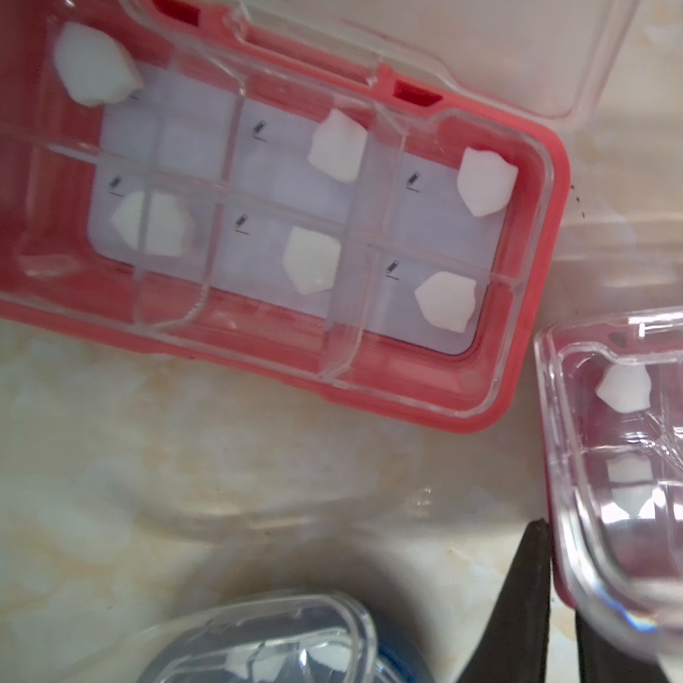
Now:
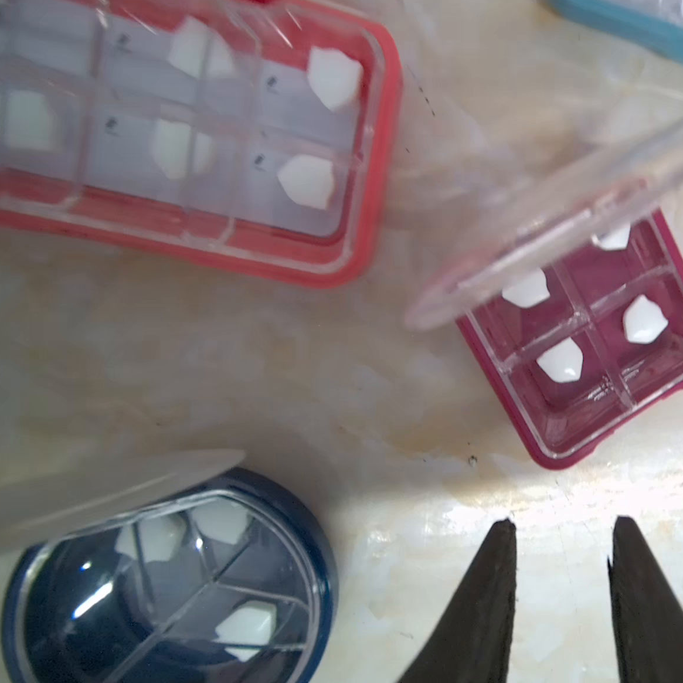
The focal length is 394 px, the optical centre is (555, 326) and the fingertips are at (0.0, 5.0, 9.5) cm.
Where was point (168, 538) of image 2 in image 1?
[276, 662]
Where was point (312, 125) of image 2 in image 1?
[454, 234]
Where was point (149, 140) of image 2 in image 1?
[280, 245]
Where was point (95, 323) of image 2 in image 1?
[213, 426]
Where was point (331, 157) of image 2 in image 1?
[474, 276]
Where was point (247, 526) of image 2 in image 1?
[351, 659]
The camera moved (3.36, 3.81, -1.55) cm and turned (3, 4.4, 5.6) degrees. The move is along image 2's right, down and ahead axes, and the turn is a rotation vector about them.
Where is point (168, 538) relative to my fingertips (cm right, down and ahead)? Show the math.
Same point in image 1: (276, 662)
Lens distortion: small
Without the rotation = (276, 662) rotated by (-3, -4.4, -5.6) degrees = (252, 752)
Shift in y = 752 - 538 = 214 px
Pixels from centre = 752 - 326 = 426 px
Depth = (focal length × move down - pixels from centre × move ahead) / shift = (394 × 3.81 - 426 × (-1.55)) / 214 = (1501.14 - (-660.3)) / 214 = 2161.44 / 214 = 10.1 cm
Right of the camera ≈ -10.0 cm
Down from the camera ≈ 5.1 cm
From the fingertips = (right, down, depth) - fingertips = (-10.0, 5.1, 10.1) - (0.0, 5.0, 9.5) = (-10.0, 0.1, 0.6) cm
Between the fingers? no
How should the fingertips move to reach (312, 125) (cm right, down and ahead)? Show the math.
Same point in image 1: (454, 234)
Lens distortion: small
Without the rotation = (454, 234) rotated by (-3, -4.4, -5.6) degrees = (415, 265)
Shift in y = 265 - 125 = 140 px
Pixels from centre = 265 - 326 = -61 px
Depth = (focal length × move down - pixels from centre × move ahead) / shift = (394 × 3.81 - (-61) × (-1.55)) / 140 = (1501.14 - 94.55) / 140 = 1406.59 / 140 = 10.0 cm
Right of the camera ≈ -6.2 cm
Down from the camera ≈ -4.8 cm
From the fingertips = (right, down, depth) - fingertips = (-6.2, -4.8, 10.0) - (0.0, 5.0, 9.5) = (-6.2, -9.8, 0.5) cm
Between the fingers? no
